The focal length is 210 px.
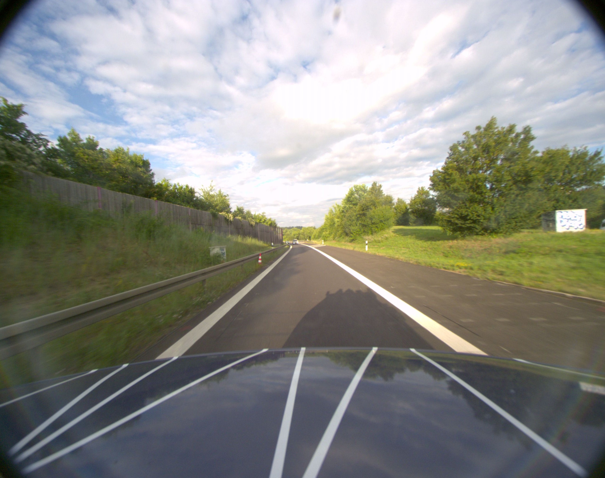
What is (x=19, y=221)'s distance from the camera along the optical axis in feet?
18.9

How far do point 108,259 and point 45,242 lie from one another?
1.54 metres

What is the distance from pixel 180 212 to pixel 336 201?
150ft

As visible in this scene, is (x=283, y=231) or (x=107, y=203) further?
(x=283, y=231)

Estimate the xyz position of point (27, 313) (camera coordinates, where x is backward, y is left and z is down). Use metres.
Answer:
(-4.44, 5.77, 1.51)

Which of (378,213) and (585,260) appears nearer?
(585,260)

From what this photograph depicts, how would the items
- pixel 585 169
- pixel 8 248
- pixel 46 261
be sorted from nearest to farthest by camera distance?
pixel 8 248
pixel 46 261
pixel 585 169

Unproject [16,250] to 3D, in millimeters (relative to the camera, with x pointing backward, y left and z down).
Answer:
(-5608, 7591, 243)

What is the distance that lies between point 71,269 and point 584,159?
104 feet

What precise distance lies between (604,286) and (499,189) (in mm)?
9400

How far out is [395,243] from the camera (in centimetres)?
2289

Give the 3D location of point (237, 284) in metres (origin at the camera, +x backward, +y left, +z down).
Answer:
(-8.21, 2.54, 1.67)

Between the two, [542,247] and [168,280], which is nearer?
[168,280]

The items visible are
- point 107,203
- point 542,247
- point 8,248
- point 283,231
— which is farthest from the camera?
point 283,231

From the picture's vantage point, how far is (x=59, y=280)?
5403 millimetres

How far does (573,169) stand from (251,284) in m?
25.8

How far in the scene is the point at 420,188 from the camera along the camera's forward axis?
4290cm

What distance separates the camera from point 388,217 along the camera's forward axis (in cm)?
3094

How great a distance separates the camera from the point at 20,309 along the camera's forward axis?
4.41m

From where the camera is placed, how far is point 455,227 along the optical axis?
14.2 m

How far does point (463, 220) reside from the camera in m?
13.9

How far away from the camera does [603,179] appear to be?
655 inches

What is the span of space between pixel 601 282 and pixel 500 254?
6.80 m
